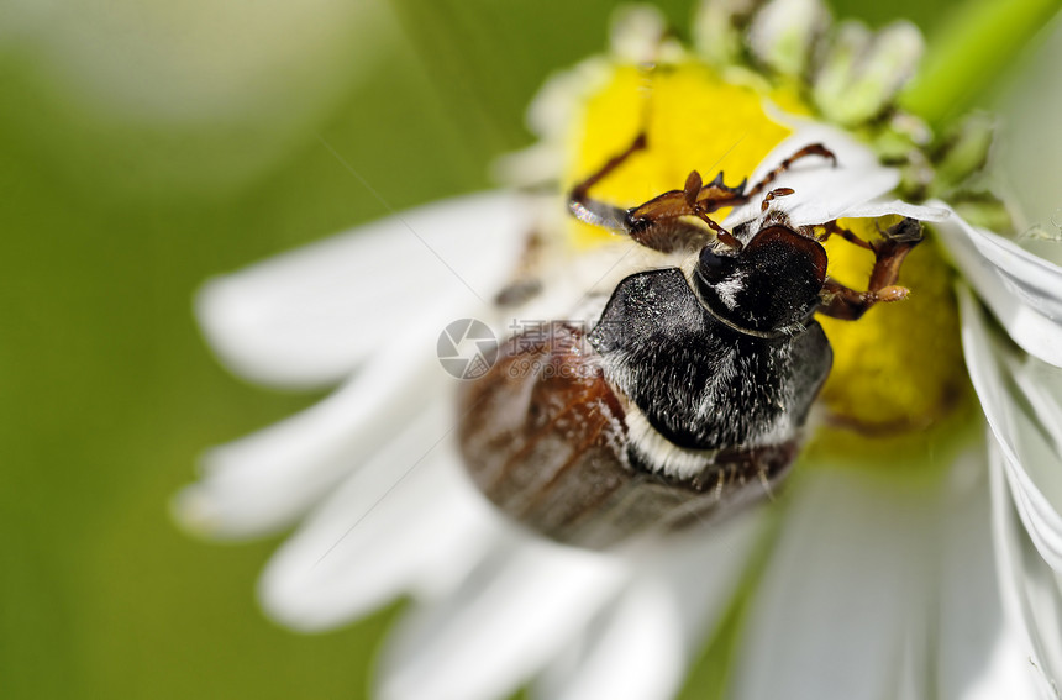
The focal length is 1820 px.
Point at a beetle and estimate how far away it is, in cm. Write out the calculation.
Location: (669, 367)
Edge pixels: (506, 511), (910, 219)
Span in the image = √((910 - 506)² + (511 - 219)²) = 498 px
Actual span ≈ 1.5 cm
Distance = focal length × actual span / span in the image = 1820 × 1.5 / 498 = 5.5 cm
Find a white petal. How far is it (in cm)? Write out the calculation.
Location: (359, 289)
Edge pixels: (214, 346), (525, 222)
Span in the image = √((525 - 214)² + (346 - 222)²) = 335 px
Actual span ≈ 1.4 cm
Distance = focal length × actual span / span in the image = 1820 × 1.4 / 335 = 7.6 cm
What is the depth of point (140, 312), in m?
0.089
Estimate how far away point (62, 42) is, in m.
0.090
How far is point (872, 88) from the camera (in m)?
0.058
